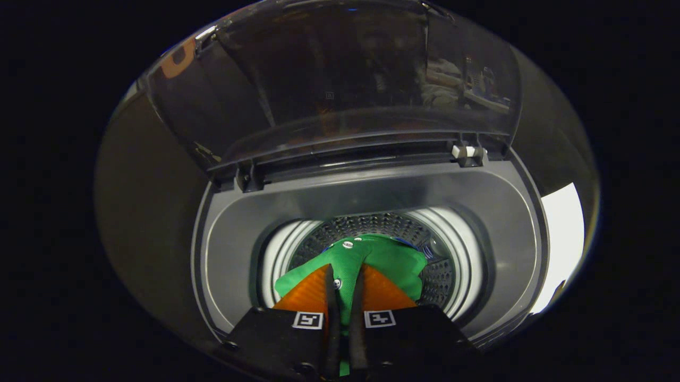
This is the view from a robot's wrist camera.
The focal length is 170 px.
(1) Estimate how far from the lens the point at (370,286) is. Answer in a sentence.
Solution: The point at (370,286) sits 0.102 metres from the camera.
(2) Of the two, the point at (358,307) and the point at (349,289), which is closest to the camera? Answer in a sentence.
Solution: Depth-wise, of the point at (358,307) and the point at (349,289), the nearer is the point at (358,307).
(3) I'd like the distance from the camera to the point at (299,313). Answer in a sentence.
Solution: The depth at the point at (299,313) is 0.066 metres.
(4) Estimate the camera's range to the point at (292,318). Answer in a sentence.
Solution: The z-distance from the camera to the point at (292,318) is 0.061 metres.
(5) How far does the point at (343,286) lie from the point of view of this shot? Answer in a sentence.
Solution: The point at (343,286) appears at a camera distance of 0.105 metres.
